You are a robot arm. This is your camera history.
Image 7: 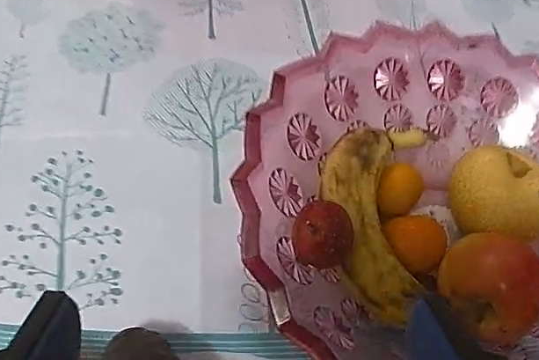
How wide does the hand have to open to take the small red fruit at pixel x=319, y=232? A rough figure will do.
3 cm

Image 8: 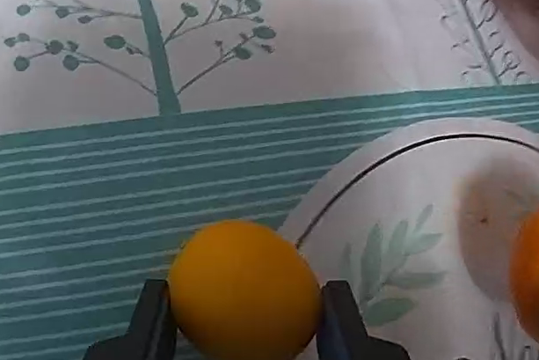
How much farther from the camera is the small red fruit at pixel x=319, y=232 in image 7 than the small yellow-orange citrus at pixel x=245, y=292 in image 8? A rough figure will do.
16 cm

